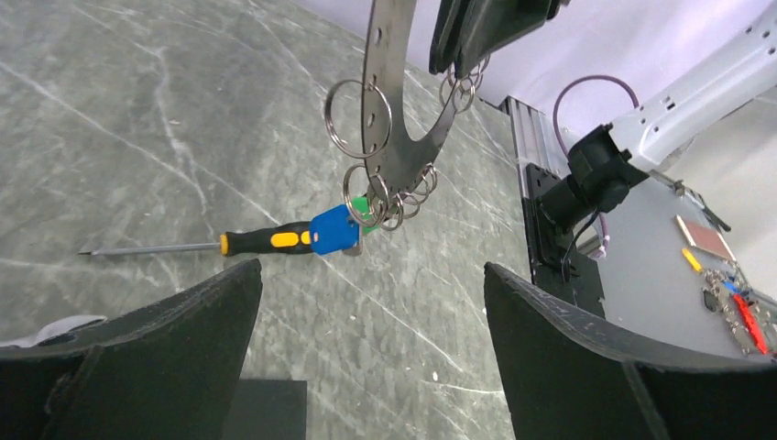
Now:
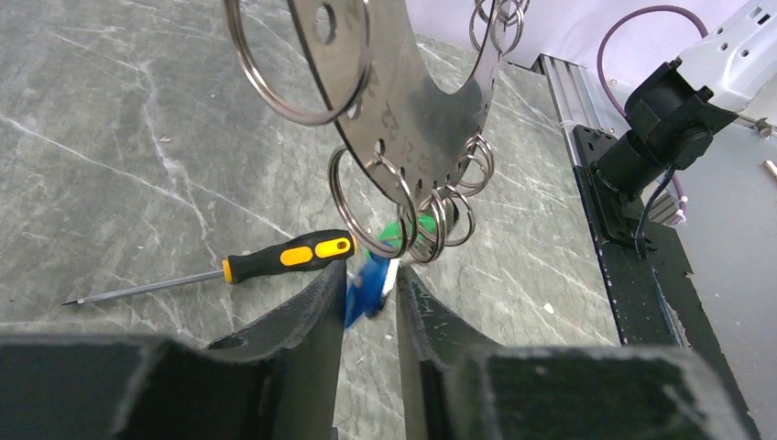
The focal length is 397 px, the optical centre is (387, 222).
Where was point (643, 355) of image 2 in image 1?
on the gripper
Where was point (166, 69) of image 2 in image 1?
[179, 57]
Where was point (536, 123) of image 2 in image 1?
[496, 156]
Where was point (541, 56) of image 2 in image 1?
[509, 98]
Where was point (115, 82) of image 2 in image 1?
[132, 62]
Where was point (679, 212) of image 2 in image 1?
[601, 248]
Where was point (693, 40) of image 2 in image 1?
[627, 107]
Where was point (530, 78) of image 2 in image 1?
[497, 116]
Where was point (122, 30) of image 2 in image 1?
[140, 15]
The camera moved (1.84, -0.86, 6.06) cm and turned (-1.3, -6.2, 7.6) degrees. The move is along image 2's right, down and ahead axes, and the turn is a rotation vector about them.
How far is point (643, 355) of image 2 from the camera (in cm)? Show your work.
Match in image 1: it moves with the camera, so can't triangulate
Depth by eye ≈ 3.4 cm
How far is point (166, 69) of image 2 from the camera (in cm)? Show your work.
Match in image 1: (179, 57)
Lens distortion: small
With the camera's turn undone = (179, 57) rotated by (1.3, 6.2, -7.6) degrees = (210, 80)
Parallax in x = 210 − 166 = 44 px
Pixels from centre = 210 − 387 = -177 px
Depth = (focal length × move right − pixels from centre × move ahead) / parallax = (397 × 1.84 − (-177) × 6.06) / 44 = (730.48 − (-1072.62)) / 44 = 1803.1 / 44 = 41.0 cm
